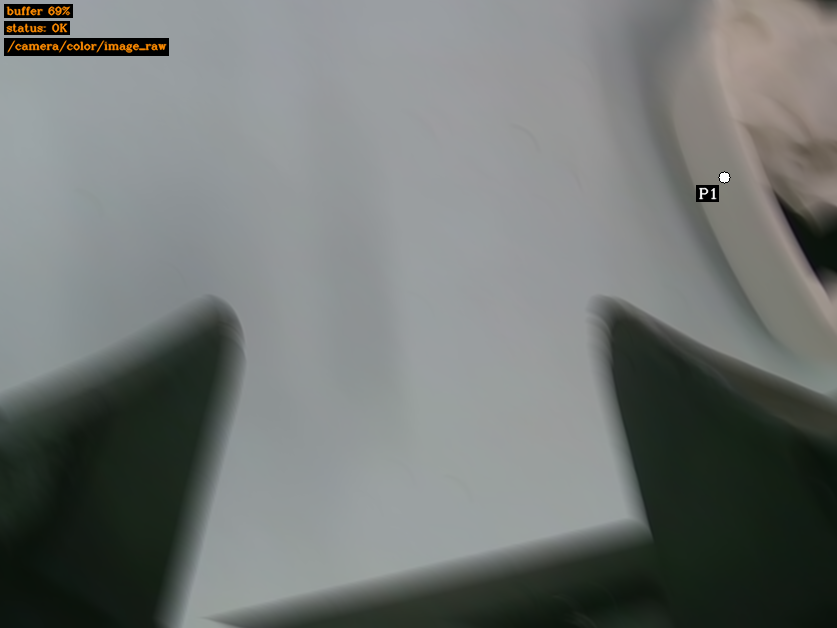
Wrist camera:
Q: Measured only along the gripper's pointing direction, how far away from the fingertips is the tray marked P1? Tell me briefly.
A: 7.4 in more.
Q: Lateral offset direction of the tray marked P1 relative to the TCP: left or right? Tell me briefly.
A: For the tray marked P1, it's right.
